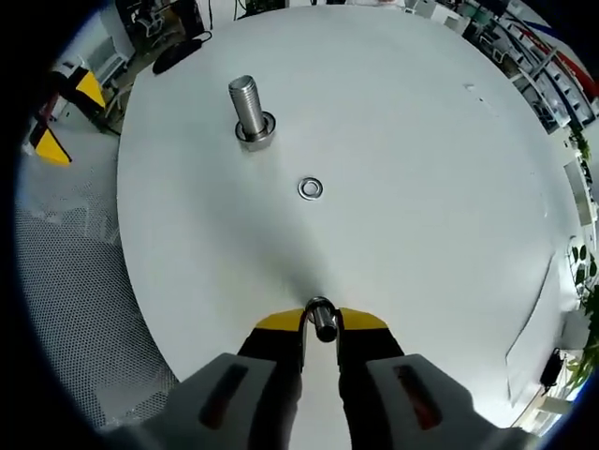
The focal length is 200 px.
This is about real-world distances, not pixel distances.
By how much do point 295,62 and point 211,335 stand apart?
31.9cm

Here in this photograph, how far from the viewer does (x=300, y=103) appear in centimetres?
17.8

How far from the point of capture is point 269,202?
152 mm

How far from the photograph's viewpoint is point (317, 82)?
0.188 m

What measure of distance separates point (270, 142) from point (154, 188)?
13.0cm

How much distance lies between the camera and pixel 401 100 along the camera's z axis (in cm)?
19.0

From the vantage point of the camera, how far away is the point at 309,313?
129 mm

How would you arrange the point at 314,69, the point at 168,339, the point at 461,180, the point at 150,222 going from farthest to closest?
the point at 314,69, the point at 461,180, the point at 150,222, the point at 168,339

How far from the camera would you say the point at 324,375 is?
12.3 cm

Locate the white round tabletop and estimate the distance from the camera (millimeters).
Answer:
(421, 141), 176 millimeters

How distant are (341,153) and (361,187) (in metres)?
0.036

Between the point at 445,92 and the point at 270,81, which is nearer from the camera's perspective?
the point at 270,81

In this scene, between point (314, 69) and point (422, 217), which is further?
point (314, 69)

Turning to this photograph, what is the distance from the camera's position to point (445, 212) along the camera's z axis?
6.27 inches

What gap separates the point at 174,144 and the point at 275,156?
0.122 metres

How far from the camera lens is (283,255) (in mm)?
144

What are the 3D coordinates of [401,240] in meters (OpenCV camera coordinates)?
(0.071, 0.014, 0.151)

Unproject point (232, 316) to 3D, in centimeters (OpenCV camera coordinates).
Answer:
(-6.4, 7.2, 13.1)
